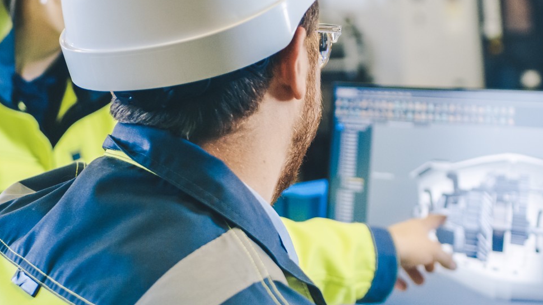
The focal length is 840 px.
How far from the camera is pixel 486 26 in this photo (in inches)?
182

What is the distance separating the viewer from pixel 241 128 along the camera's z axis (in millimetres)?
797

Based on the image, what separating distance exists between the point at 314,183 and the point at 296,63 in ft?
3.10

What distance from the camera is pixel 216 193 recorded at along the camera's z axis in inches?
28.2

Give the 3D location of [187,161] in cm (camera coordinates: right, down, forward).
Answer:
(-7, 1, 73)

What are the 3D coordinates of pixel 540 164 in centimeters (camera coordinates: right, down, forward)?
(38, 2, 117)

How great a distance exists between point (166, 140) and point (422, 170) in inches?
24.6

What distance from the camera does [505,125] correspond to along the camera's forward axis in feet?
3.96

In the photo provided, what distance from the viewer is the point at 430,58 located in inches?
212

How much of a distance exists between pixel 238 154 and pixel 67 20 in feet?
0.76

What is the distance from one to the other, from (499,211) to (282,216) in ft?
1.79

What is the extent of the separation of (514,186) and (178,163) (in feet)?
2.05

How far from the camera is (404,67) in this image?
5310 mm

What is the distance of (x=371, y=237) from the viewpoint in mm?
1195

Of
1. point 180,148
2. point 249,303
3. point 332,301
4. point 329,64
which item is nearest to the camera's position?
point 249,303

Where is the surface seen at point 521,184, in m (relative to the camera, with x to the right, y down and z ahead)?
(0.35, 0.04, 1.18)

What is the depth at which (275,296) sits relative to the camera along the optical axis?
0.64 metres

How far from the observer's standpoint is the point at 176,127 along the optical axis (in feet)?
2.57

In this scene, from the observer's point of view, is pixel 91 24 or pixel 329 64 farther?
pixel 329 64

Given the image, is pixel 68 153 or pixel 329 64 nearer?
pixel 68 153

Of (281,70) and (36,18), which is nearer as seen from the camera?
(281,70)

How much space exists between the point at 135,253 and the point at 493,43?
4.12 meters

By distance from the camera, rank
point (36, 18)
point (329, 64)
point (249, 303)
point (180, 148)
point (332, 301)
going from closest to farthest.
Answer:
point (249, 303) → point (180, 148) → point (332, 301) → point (36, 18) → point (329, 64)
